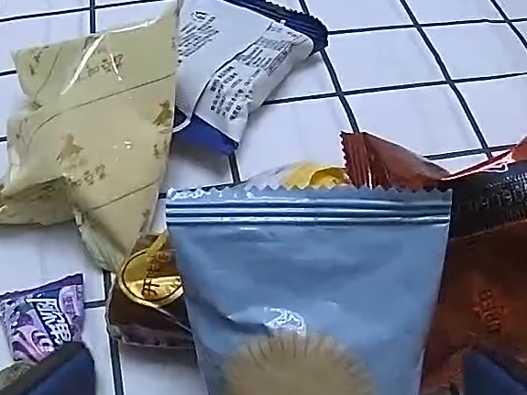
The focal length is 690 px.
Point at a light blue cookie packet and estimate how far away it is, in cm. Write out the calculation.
Pixel: (312, 318)
Opposite edges: (191, 331), (424, 342)
Apparent span = sqrt((424 - 191)^2 + (342 - 331)^2) = 233 px
Physical span: about 5.3 cm
Depth = focal length * physical span / apparent span = 690 * 5.3 / 233 = 15.7 cm
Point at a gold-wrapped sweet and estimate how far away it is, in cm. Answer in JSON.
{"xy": [150, 281], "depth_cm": 17.9}
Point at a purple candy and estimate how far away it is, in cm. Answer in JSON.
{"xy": [40, 311], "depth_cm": 19.2}
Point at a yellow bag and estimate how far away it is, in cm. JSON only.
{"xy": [93, 148], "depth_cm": 20.2}
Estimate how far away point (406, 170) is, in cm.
20.2
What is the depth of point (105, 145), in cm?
20.4
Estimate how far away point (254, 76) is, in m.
0.247
